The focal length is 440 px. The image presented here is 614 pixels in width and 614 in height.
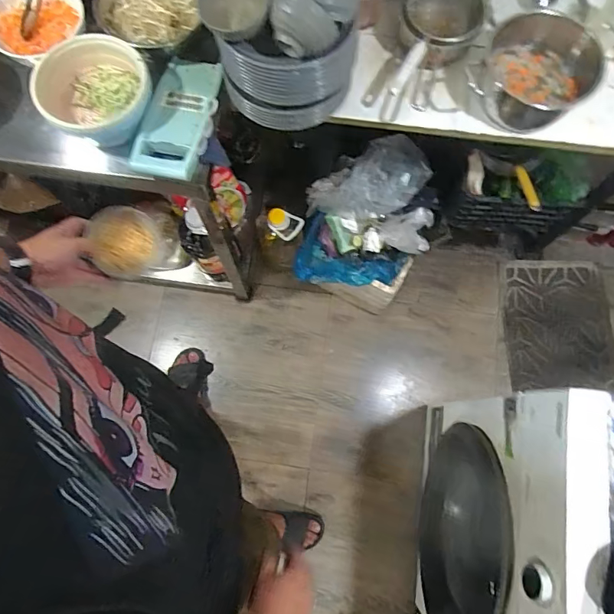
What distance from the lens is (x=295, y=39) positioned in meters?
0.678

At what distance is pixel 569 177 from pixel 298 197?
905 mm

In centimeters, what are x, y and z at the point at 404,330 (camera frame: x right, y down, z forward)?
(36.7, 8.8, 165.6)

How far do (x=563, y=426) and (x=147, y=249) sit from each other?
2.409 feet

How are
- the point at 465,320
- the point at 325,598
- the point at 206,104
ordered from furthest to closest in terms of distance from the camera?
1. the point at 465,320
2. the point at 325,598
3. the point at 206,104

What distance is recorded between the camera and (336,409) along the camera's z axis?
1.572m

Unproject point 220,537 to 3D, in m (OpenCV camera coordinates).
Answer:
(-0.115, 0.304, 0.581)

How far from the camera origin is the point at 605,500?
25.60 inches

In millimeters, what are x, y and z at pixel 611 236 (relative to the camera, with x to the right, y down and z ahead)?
(1171, -270, 1696)

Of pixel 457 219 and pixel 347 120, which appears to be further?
pixel 457 219

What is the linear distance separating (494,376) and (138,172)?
1.330 metres

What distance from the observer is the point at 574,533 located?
0.649 meters

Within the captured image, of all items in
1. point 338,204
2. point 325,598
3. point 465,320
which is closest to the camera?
point 338,204

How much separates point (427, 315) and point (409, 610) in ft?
3.203

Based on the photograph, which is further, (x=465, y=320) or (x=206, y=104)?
(x=465, y=320)

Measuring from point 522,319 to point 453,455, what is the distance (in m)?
0.776

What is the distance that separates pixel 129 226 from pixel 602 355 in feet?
5.519

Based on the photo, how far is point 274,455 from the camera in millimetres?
1542

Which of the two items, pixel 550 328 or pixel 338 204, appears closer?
pixel 338 204

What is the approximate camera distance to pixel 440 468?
1.146 m

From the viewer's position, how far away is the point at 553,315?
66.67 inches

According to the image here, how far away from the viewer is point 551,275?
1.715 metres

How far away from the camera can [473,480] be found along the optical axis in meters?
1.066
